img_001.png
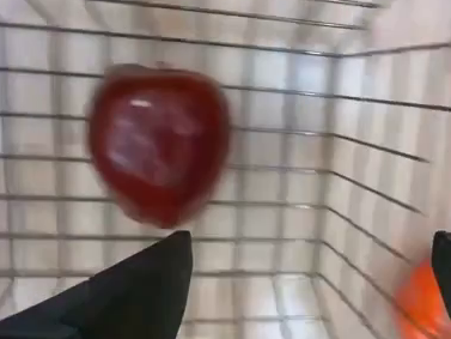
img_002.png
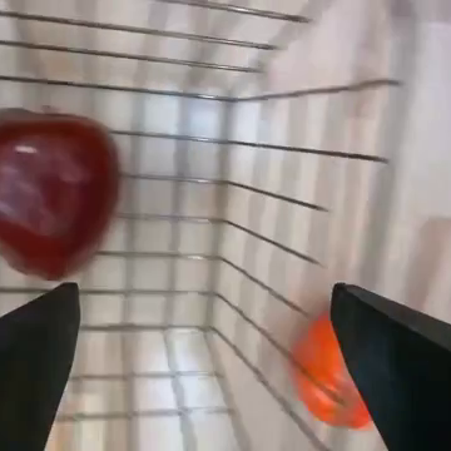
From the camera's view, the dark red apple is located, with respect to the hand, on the left.
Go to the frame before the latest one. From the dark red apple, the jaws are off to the right as seen in the photo.
